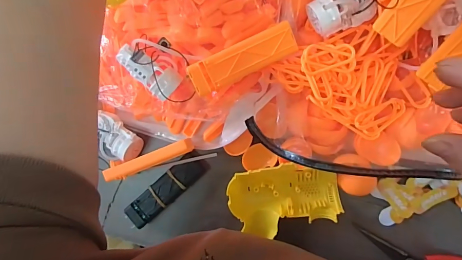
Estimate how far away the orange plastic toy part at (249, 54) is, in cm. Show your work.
Opposite edges: (192, 83), (293, 34)
Physical size ≈ 11.2 cm
Size in pixels = √((293 - 192)² + (83 - 34)²) = 112 px
Focal length ≈ 310 px
Distance = focal length × physical size / size in pixels = 310 × 11.2 / 112 = 31.0 cm
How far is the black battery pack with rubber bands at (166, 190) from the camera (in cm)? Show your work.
Opposite edges: (131, 222), (203, 160)
Physical size ≈ 12.1 cm
Size in pixels = √((203 - 131)² + (222 - 160)²) = 95 px
Distance = focal length × physical size / size in pixels = 310 × 12.1 / 95 = 39.5 cm
